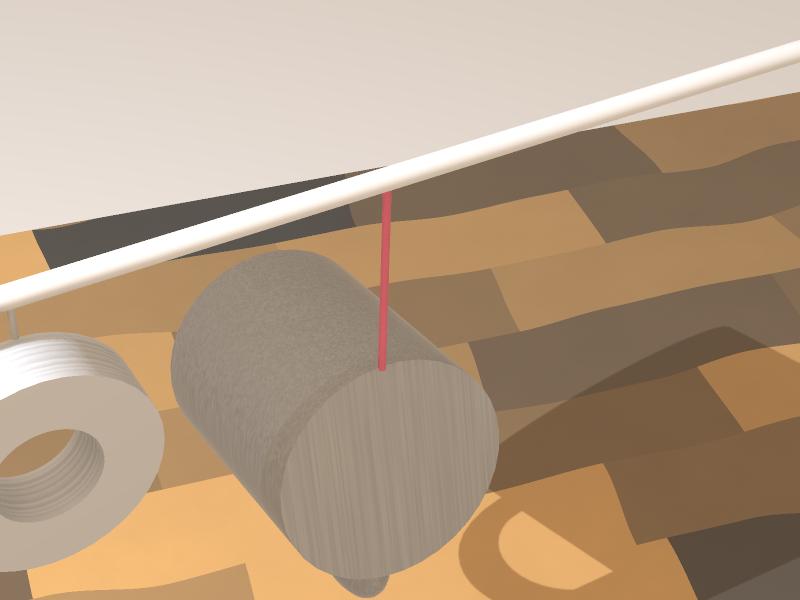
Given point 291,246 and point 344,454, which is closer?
point 344,454

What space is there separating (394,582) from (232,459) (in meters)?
0.142

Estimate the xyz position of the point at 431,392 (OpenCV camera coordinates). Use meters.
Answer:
(0.010, 0.029, 0.545)

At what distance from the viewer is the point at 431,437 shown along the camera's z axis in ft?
1.811

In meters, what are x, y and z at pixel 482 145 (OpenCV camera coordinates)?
(0.023, -0.044, 0.493)

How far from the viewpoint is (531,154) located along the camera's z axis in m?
0.906

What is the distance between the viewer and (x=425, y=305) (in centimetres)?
81.3

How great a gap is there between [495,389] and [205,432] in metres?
0.212

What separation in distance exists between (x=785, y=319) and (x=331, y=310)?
0.319m

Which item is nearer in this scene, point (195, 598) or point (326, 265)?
point (326, 265)

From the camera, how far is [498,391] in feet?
2.526

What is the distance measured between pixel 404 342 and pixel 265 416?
0.162 ft

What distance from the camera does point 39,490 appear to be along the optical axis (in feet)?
1.569

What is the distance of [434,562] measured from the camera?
694 millimetres

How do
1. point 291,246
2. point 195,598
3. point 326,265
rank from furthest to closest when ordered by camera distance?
point 291,246
point 195,598
point 326,265

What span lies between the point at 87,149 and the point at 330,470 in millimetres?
1794

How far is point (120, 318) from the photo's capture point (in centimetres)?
80.0

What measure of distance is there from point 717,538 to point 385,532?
202 mm

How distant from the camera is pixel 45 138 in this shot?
7.505 ft

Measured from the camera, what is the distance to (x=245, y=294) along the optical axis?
0.585 meters

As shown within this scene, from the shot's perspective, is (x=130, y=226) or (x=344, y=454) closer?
(x=344, y=454)

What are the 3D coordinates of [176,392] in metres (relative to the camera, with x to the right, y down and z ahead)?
(-0.078, 0.032, 0.606)

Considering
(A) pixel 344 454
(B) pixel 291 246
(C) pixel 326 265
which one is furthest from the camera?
(B) pixel 291 246
